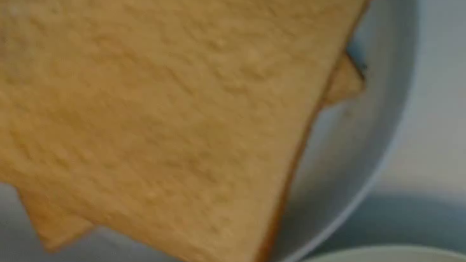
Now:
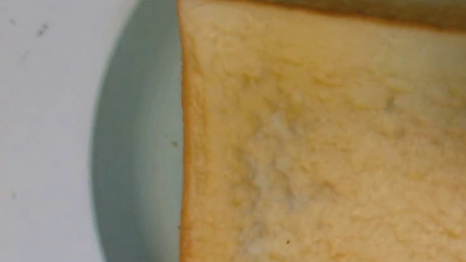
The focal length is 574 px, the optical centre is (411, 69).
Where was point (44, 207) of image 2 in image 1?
out of view
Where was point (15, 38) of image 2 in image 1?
out of view
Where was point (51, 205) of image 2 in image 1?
out of view
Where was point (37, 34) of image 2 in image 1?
out of view
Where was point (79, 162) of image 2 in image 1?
out of view
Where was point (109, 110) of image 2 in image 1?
out of view
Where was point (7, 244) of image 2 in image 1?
out of view
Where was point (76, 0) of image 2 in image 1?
out of view
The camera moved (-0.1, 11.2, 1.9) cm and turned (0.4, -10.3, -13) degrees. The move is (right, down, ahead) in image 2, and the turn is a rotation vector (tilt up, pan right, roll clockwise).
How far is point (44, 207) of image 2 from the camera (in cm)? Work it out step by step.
Match in image 1: out of view, so can't triangulate
Estimated depth ≈ 20.7 cm
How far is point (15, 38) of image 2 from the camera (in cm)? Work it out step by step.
Match in image 1: out of view, so can't triangulate
Estimated depth ≈ 20.8 cm
